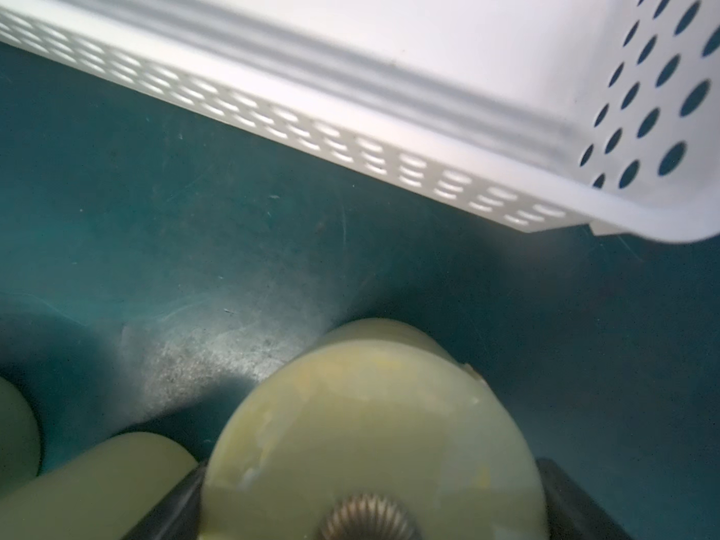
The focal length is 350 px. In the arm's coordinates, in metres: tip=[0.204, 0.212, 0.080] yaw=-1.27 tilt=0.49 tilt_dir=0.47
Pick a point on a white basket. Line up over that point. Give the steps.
White basket: at (501, 106)
Where the gripper would land: (360, 492)
Gap right in the image ~ 0.058 m
Gap up in the image ~ 0.133 m
Image right, in the arm's axes = (cos(yaw), sin(yaw)) = (cos(-1.27), sin(-1.27)) = (0.296, -0.955)
Image up, in the arm's axes = (-sin(yaw), cos(yaw)) = (0.955, 0.296)
Move = gap right * image right + gap up * image up = 0.058 * (0.296, -0.955) + 0.133 * (0.955, 0.296) = (0.144, -0.016) m
Target = tip + move = (0.204, 0.212) + (0.144, -0.016) = (0.348, 0.196) m
Length of the move = sqrt(0.144**2 + (-0.016)**2) = 0.145 m
Lined up to begin with (within 0.02 m)? 0.145 >= 0.02, so no
